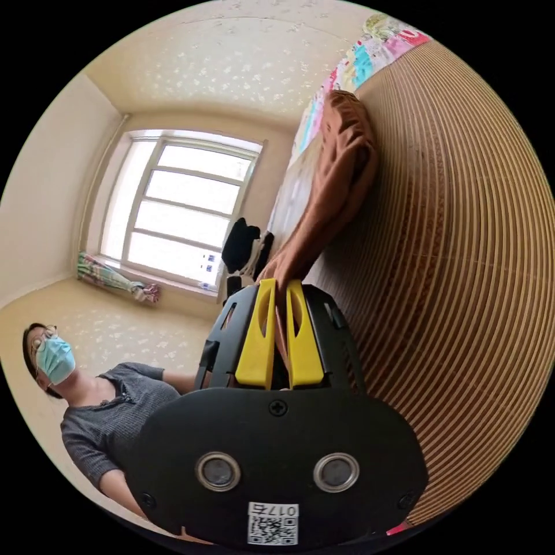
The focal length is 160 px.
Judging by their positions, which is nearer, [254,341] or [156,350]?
[254,341]

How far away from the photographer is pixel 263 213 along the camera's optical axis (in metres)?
1.653

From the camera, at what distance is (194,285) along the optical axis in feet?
6.140

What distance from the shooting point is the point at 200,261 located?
1845 millimetres

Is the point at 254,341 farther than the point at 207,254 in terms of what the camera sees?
No

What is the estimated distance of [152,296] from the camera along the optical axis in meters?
1.596

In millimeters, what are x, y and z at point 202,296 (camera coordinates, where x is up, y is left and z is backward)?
(-153, 914, -1812)

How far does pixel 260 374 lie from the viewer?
0.060m

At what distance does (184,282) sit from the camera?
73.05 inches

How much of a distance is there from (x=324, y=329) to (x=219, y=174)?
221.9cm

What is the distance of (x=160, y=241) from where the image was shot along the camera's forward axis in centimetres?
172.6

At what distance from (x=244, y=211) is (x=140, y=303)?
176.6cm

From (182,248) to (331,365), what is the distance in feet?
7.094

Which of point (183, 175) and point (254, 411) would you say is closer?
point (254, 411)

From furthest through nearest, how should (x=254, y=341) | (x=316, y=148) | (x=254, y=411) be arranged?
(x=316, y=148), (x=254, y=341), (x=254, y=411)

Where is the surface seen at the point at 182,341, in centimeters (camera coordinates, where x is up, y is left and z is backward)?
(-58.3, 96.7, -140.5)

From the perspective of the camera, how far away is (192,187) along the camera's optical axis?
1629 mm

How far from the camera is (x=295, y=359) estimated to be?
0.066 m

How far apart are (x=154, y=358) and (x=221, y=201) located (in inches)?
71.55

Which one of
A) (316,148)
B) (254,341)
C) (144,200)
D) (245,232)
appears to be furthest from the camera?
(144,200)

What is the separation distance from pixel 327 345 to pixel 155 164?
8.846 feet

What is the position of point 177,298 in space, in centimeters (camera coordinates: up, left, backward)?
(-17.9, 124.4, -177.4)

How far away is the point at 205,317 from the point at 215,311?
0.161 metres
